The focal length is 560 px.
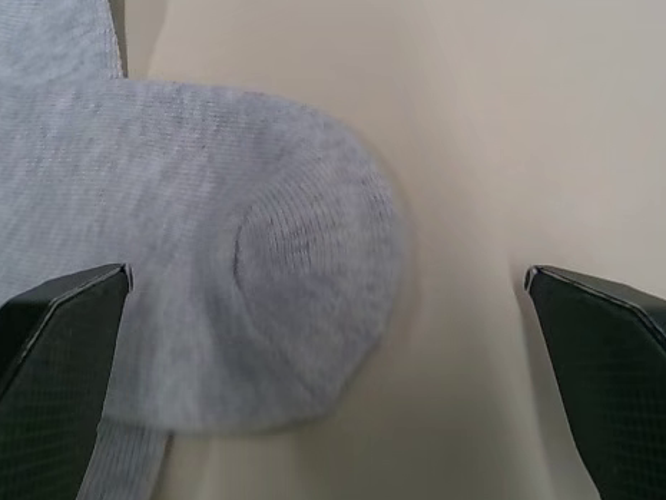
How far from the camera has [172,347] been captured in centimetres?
11.2

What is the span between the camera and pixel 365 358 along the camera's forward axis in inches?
4.34

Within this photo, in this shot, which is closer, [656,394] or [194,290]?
[656,394]

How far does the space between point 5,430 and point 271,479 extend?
0.192ft

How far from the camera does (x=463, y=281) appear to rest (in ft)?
0.37

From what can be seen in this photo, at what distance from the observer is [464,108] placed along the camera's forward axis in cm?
12.1

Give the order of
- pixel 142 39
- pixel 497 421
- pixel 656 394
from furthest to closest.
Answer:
pixel 142 39, pixel 497 421, pixel 656 394

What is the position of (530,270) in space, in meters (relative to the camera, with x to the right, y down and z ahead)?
(0.037, 0.004, 0.109)

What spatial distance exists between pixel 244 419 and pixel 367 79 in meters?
0.08

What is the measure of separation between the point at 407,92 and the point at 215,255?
0.180 ft

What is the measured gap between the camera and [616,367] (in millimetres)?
77

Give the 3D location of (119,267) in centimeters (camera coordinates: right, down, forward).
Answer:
(-3.6, 0.3, 9.4)

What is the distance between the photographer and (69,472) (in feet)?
0.25

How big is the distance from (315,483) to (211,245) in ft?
0.16

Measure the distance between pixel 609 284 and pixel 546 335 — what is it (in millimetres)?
16

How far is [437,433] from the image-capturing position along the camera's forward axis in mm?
107

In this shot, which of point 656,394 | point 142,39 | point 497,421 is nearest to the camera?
point 656,394

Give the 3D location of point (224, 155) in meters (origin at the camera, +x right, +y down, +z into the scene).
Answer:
(-0.024, -0.021, 0.124)

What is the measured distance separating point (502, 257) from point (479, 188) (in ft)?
0.05

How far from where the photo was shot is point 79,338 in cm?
7.9

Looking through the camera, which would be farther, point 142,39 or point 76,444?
point 142,39

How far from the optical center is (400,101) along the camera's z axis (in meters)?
0.12

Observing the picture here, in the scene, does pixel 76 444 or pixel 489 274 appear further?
pixel 489 274
